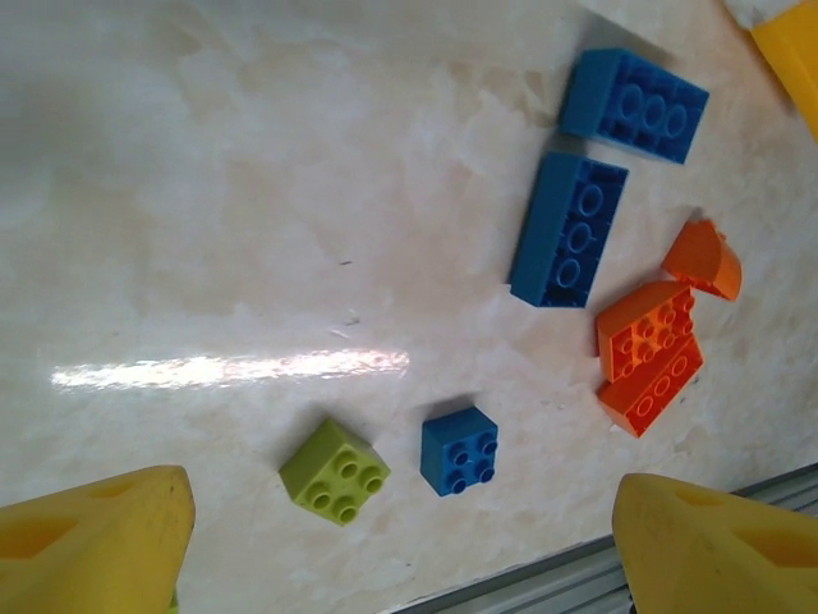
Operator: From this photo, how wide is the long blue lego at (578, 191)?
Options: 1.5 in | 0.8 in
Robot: 1.5 in
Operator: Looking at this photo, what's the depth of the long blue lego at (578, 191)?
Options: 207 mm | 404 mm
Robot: 207 mm
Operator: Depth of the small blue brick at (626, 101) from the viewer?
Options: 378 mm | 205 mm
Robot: 205 mm
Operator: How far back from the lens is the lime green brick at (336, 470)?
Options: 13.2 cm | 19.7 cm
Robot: 19.7 cm
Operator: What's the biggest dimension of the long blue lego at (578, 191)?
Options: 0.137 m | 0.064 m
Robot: 0.064 m
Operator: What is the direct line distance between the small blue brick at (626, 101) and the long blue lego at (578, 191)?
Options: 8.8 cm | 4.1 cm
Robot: 4.1 cm
